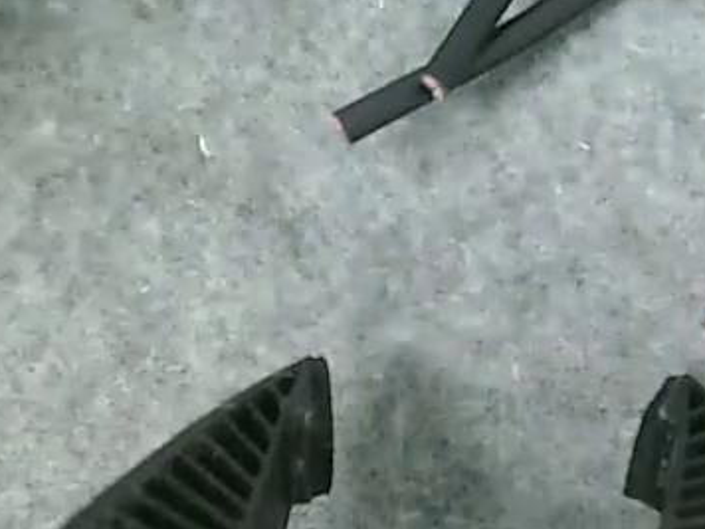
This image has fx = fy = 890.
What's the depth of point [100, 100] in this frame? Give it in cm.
I'd say 14.3 cm.

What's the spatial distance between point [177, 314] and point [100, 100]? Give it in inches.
roughly 1.4 in

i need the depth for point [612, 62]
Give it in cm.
I'd estimate 14.1 cm.

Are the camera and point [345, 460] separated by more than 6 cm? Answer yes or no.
Yes

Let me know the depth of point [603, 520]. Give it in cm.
It's 13.5 cm away.

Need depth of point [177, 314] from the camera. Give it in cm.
14.0 cm.

